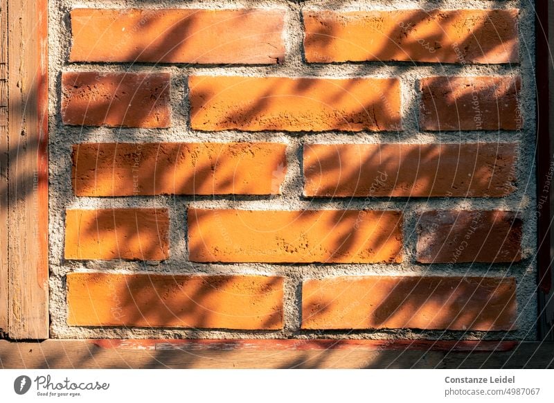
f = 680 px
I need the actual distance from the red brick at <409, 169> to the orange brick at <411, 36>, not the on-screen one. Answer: It comes to 14.9cm.
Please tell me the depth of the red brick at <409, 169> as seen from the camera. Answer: I'd estimate 76.2cm.
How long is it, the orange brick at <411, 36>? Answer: around 23.4cm
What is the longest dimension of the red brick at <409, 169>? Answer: Somewhere around 23.4cm.
